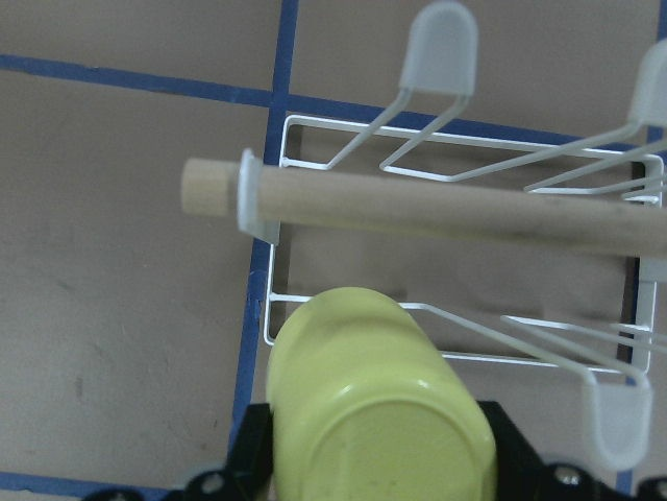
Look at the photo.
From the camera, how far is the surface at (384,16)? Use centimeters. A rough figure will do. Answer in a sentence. It's 29 centimetres away.
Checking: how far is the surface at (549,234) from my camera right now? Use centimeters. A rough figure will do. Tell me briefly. 12 centimetres or so.
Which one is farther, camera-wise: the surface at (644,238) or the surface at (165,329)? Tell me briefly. the surface at (165,329)
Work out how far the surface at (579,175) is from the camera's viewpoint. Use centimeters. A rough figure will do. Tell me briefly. Estimated at 30 centimetres.
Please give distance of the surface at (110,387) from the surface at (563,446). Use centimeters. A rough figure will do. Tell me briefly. approx 27 centimetres
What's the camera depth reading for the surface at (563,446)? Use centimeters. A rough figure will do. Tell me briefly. Looks like 29 centimetres.
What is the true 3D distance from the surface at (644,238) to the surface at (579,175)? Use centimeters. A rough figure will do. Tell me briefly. Close to 20 centimetres.
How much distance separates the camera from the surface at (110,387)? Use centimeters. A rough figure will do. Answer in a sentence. It's about 28 centimetres away.
